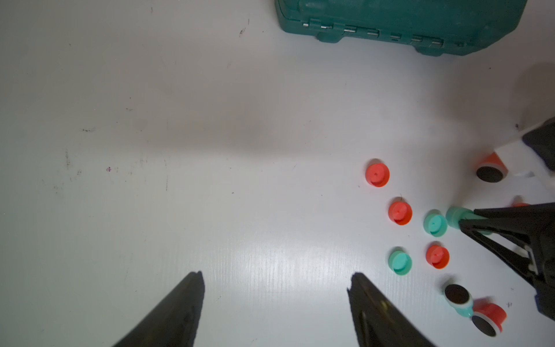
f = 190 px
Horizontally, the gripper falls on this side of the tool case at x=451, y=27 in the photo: left
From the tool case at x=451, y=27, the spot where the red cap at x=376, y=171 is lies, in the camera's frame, 5.2 cm left, 13.2 cm down and 4.2 cm forward.
